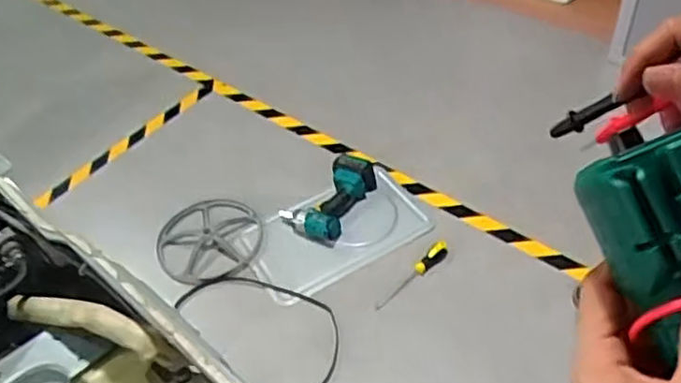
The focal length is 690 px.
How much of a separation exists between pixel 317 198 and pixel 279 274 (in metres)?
0.247

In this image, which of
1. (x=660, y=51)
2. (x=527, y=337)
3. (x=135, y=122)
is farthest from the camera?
(x=135, y=122)

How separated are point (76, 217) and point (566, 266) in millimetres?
1313

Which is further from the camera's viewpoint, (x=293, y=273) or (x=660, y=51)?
(x=293, y=273)

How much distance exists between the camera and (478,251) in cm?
165.4

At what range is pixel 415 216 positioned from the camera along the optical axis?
5.705ft

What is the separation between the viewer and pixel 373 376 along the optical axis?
1450 mm

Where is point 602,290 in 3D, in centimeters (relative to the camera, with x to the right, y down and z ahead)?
(11.1, 4.2, 29.2)

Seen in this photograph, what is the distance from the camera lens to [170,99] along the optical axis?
2220mm

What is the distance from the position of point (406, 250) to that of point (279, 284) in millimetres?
317

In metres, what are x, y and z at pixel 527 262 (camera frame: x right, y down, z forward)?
(0.442, 0.169, 1.632)

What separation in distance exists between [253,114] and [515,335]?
1082mm

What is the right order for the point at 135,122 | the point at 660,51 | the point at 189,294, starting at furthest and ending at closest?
the point at 135,122 > the point at 189,294 > the point at 660,51

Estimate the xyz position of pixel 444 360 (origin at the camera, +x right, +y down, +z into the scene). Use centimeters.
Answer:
(22.3, 36.0, 146.6)

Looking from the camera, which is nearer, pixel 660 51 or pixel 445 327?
pixel 660 51

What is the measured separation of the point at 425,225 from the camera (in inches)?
67.68

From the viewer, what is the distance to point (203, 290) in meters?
1.645

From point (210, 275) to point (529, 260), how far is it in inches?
30.41

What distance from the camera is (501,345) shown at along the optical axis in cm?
148.8

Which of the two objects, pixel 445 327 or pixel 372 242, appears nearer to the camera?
pixel 445 327

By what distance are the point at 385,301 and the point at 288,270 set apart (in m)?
0.257

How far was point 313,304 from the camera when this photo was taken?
1.595m

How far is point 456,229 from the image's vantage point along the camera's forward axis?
5.547 ft
